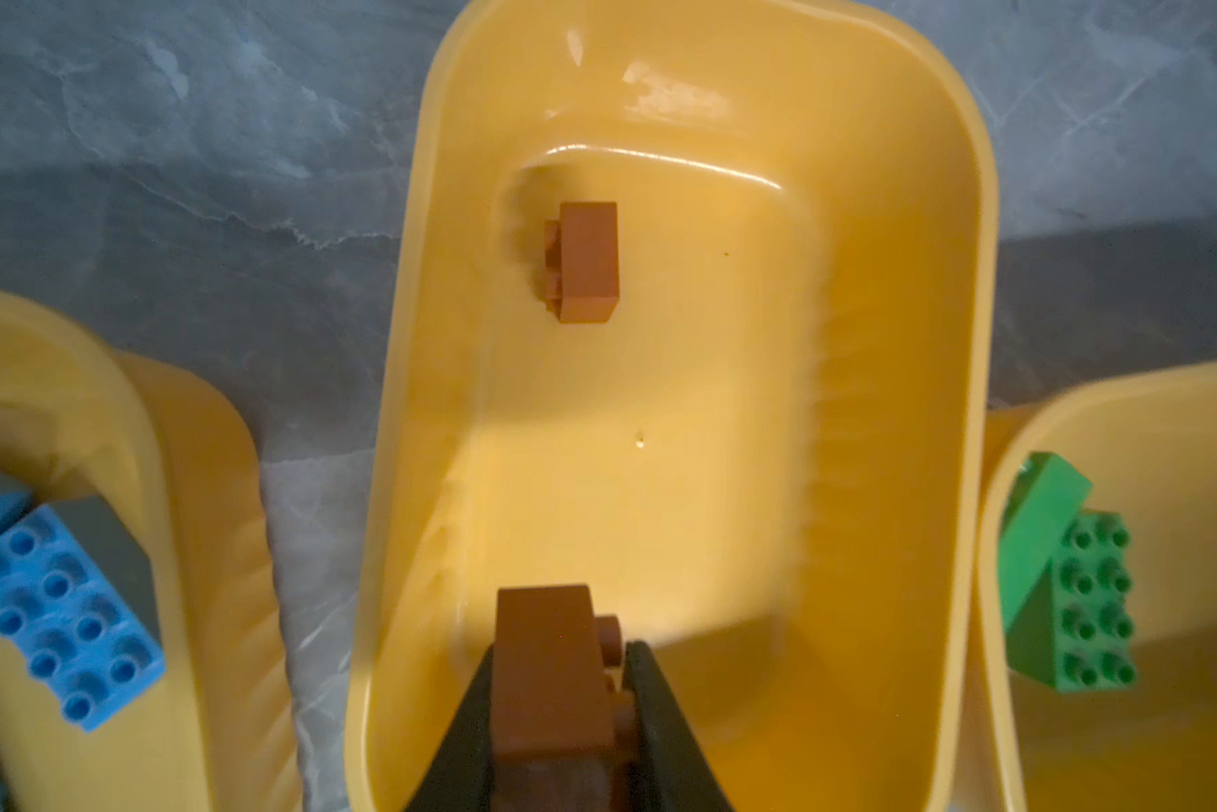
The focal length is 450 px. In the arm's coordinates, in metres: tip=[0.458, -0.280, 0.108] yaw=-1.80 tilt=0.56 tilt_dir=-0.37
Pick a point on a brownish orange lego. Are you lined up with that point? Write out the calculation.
Brownish orange lego: at (552, 675)
Going straight down, the gripper lands at: (569, 673)
Offset right in the image ~ -0.005 m
Offset up in the image ~ 0.008 m
Image right, in the arm's axes = (cos(yaw), sin(yaw)) = (cos(-1.80), sin(-1.80)) = (-0.227, -0.974)
Image up, in the arm's axes = (-sin(yaw), cos(yaw)) = (0.974, -0.227)
Move = offset right * image right + offset up * image up = -0.005 * (-0.227, -0.974) + 0.008 * (0.974, -0.227) = (0.009, 0.003) m
New position = tip + move = (0.458, -0.280) + (0.009, 0.003) = (0.467, -0.277) m
Distance to move = sqrt(0.009**2 + 0.003**2) = 0.009 m
Lined up (within 0.02 m)? 0.009 < 0.02, so yes
